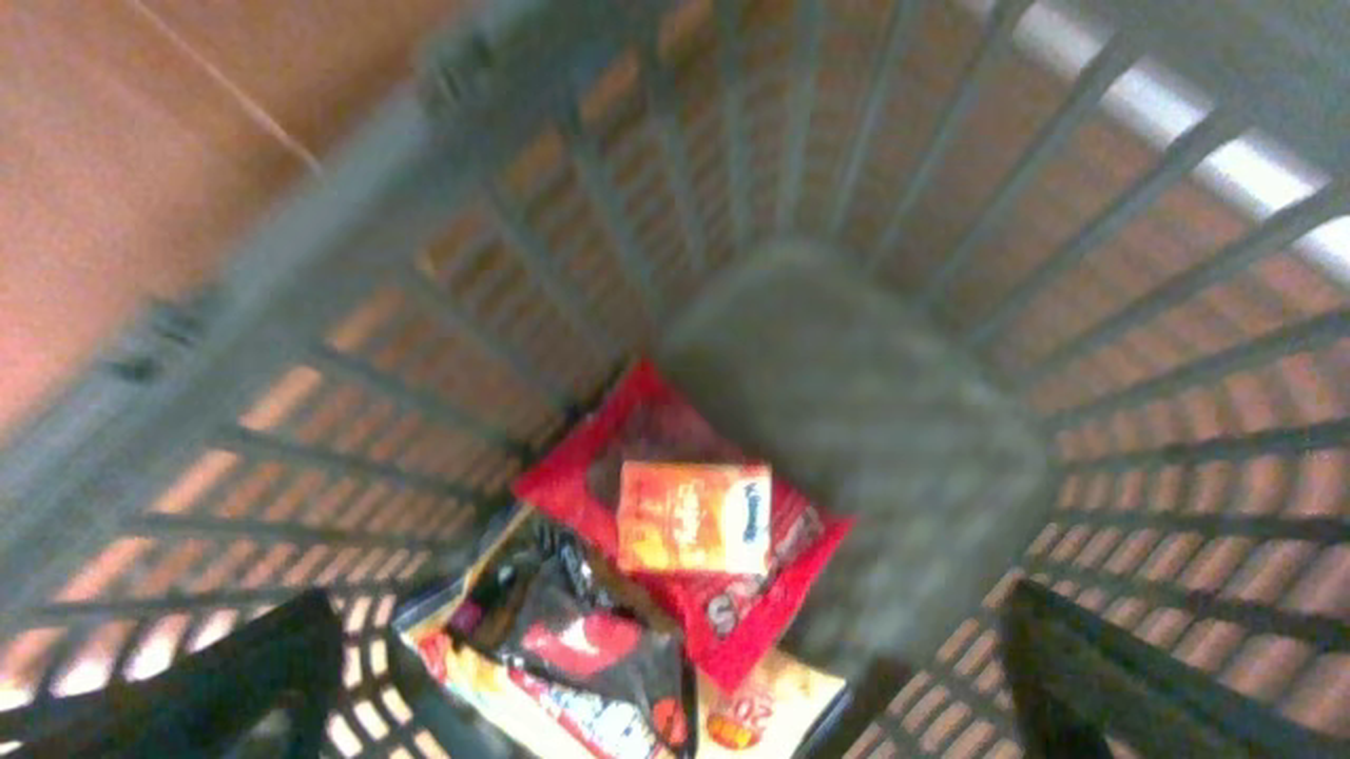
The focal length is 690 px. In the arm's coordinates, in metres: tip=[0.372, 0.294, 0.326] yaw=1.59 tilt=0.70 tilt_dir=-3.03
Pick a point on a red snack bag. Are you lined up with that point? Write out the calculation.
Red snack bag: at (733, 610)
Going straight down, the gripper lands at: (716, 572)
Error right in the image ≈ 0.008 m
Error up in the image ≈ -0.019 m
Image right, in the arm's axes = (cos(yaw), sin(yaw)) = (cos(1.59), sin(1.59)) = (-0.019, 1.000)
Image up, in the arm's axes = (-sin(yaw), cos(yaw)) = (-1.000, -0.019)
Move = error right × image right + error up × image up = 0.008 × (-0.019, 1.000) + (-0.019) × (-1.000, -0.019) = (0.019, 0.008) m
Target = tip + move = (0.372, 0.294) + (0.019, 0.008) = (0.391, 0.302) m
Length of the move = √(0.019² + 0.008²) = 0.021 m
Lined up (within 0.02 m)? 0.021 ≥ 0.02, so no
